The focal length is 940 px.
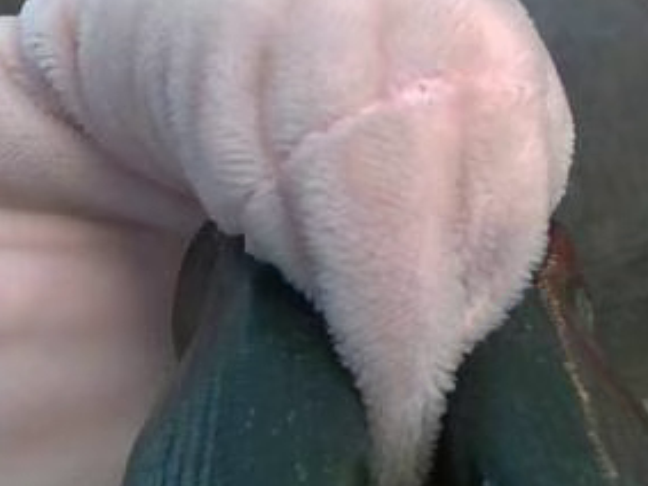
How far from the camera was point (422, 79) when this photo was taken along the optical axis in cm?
6.8

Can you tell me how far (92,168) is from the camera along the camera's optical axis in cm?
10.6

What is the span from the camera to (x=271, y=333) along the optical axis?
6.2cm

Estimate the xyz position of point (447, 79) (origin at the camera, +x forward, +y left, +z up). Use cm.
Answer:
(6.9, -0.9, 1.2)

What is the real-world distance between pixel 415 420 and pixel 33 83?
7.1 centimetres

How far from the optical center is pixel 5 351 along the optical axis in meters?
0.11

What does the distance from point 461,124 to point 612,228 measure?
60.3 cm

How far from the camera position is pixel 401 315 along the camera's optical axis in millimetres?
61

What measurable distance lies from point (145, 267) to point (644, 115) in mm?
632

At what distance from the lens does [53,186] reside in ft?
0.36

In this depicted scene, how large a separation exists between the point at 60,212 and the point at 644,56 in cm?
68.3

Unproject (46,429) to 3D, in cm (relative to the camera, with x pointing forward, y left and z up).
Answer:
(10.6, 3.1, -2.1)

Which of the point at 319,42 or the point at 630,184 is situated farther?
the point at 630,184

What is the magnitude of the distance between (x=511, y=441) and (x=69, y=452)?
0.207 feet

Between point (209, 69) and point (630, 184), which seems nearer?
point (209, 69)

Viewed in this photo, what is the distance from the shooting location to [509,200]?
2.63 inches

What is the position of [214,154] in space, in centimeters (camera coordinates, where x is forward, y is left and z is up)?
(6.9, 0.8, 0.7)

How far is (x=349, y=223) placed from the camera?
62mm

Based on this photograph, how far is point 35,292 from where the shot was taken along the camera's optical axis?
11.0 centimetres

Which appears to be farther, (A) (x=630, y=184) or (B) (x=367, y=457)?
(A) (x=630, y=184)

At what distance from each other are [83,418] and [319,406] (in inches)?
2.20
